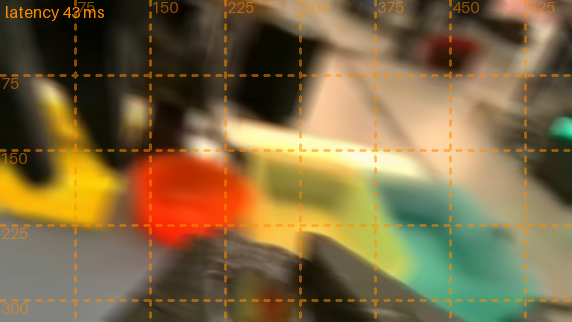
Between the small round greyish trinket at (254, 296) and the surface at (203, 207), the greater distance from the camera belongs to the surface at (203, 207).
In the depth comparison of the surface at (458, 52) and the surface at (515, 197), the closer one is the surface at (515, 197).
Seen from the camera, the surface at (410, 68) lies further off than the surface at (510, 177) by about 1.45 m.
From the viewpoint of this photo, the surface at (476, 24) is 4.56 m away.
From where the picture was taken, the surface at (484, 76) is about 4.68 m away.
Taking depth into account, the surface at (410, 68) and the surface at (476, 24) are 0.64 m apart.
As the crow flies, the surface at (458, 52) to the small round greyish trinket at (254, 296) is 4.93 m.
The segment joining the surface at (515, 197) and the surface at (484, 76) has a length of 2.04 m.
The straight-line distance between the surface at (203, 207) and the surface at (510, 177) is 3.08 m.
